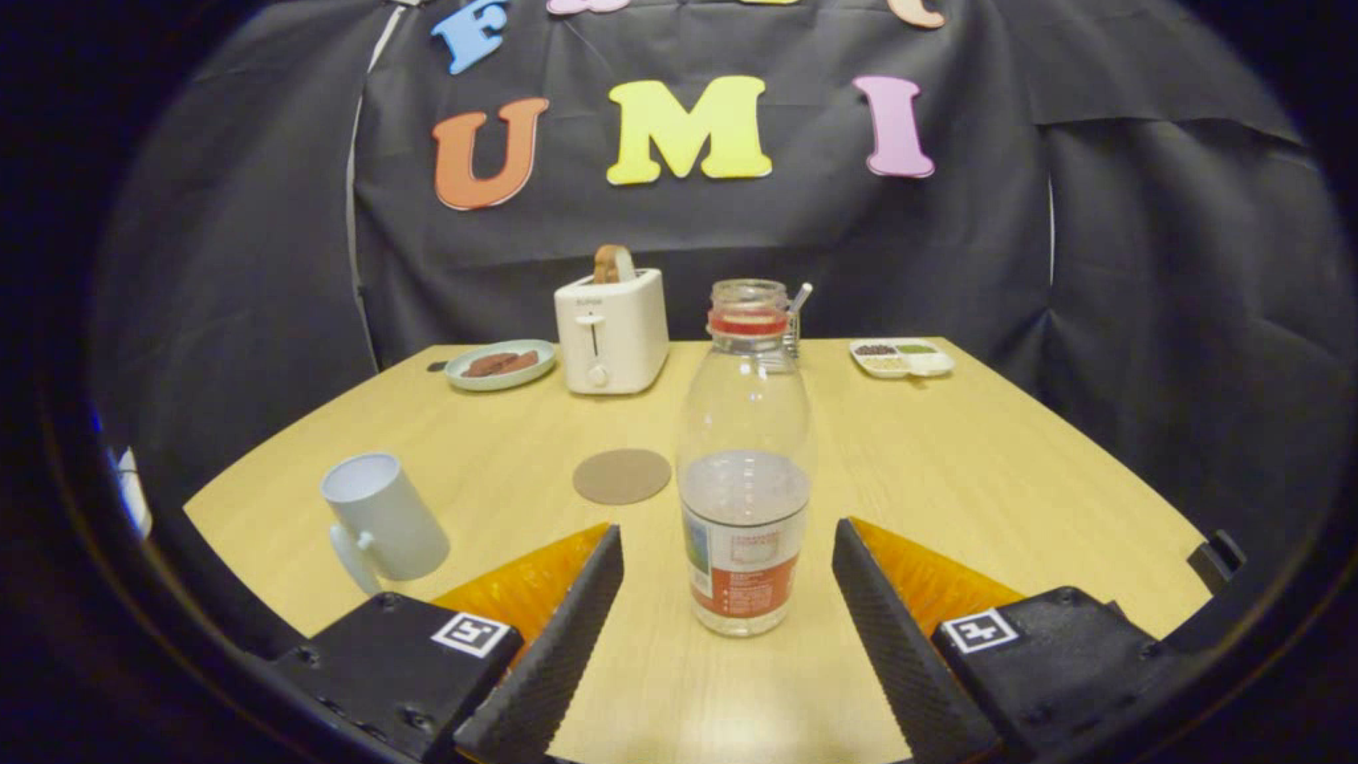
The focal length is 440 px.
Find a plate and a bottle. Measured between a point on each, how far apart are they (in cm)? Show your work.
Plate: pixel (491, 383), depth ≈ 63.7 cm
Bottle: pixel (744, 433), depth ≈ 17.6 cm
Gap across the image ≈ 38.8 cm
Depth gap = 63.7 − 17.6 = 46.1 cm
Distance = √(gap across the image² + depth gap²) = √(38.8² + 46.1²) = 60.3 cm
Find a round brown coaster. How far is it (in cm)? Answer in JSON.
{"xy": [621, 476], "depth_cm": 41.7}
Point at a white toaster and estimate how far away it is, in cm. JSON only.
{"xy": [614, 340], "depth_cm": 57.4}
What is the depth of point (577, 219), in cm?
86.0
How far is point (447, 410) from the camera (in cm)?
58.6
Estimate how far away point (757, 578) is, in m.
0.202
